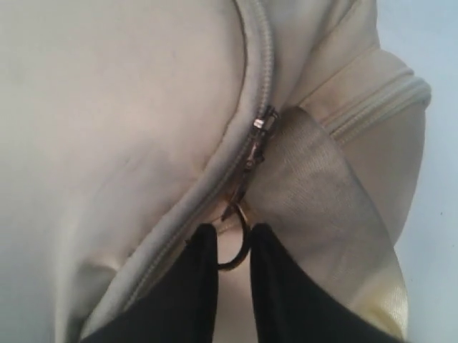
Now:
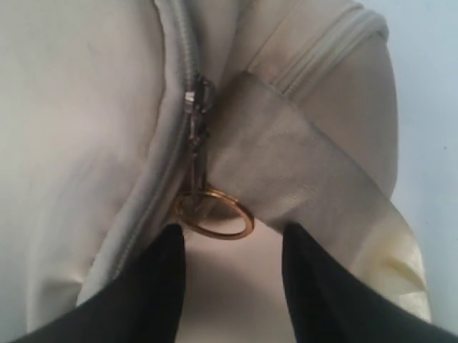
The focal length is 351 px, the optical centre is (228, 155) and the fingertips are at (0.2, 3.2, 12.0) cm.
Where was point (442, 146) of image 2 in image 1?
[440, 211]
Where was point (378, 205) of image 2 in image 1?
[385, 255]
